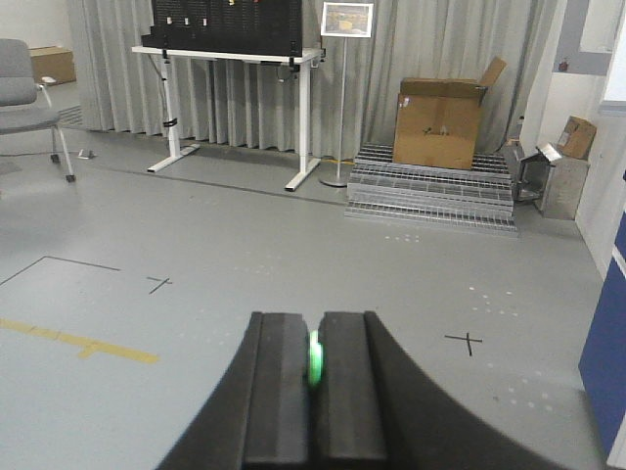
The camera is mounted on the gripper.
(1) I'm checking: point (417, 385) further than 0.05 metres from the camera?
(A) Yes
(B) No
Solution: A
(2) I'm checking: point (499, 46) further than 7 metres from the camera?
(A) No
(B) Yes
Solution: A
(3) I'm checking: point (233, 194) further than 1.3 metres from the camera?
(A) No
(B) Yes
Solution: B
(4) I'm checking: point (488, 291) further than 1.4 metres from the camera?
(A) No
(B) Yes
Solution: B
